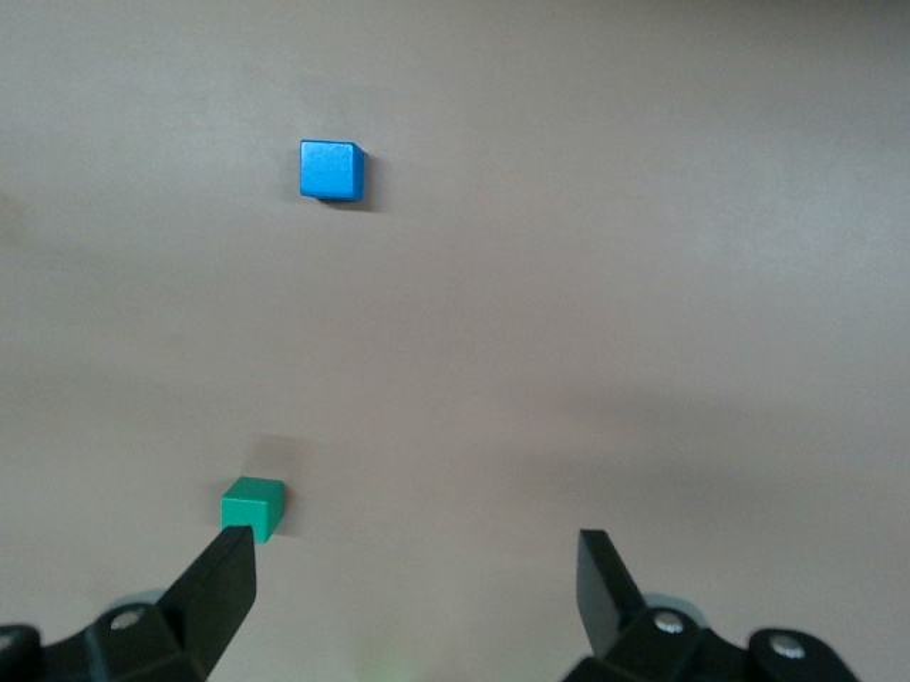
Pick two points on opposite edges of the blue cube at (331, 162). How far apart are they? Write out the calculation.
Actual span ~ 5.1 cm
Edge pixels: (330, 200), (333, 141)
Span in pixels = sqrt((333 - 330)**2 + (200 - 141)**2) = 59 px
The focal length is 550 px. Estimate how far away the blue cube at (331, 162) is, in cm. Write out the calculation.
Distance = focal length * actual span / span in pixels = 550 * 5.1 / 59 = 47.5 cm
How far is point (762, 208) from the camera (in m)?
0.548
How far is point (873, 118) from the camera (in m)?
0.530
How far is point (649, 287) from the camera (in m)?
0.566
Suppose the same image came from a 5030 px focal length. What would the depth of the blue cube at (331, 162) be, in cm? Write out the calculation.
Distance = focal length * actual span / span in pixels = 5030 * 5.1 / 59 = 434.8 cm
